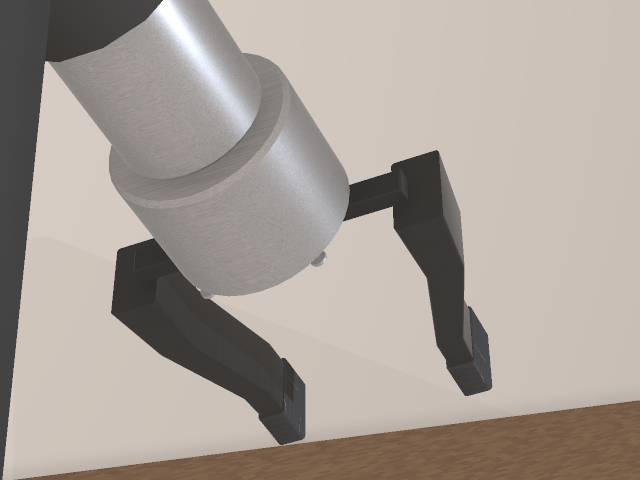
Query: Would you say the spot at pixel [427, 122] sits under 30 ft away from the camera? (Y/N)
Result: Y
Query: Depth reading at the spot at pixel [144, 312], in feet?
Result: 1.7
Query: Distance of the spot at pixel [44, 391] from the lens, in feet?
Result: 13.0
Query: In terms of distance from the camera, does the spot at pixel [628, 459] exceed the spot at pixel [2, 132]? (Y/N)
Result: Y
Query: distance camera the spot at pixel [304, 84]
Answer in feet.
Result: 13.8
